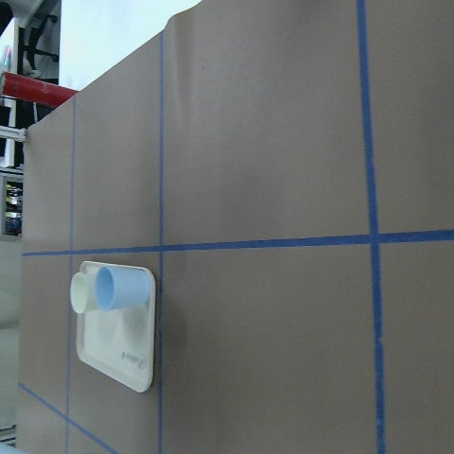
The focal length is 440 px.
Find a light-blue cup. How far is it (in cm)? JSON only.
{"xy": [121, 288], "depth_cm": 72.3}
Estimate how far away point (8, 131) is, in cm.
137.4
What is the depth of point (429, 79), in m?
0.418
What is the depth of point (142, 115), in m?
0.842
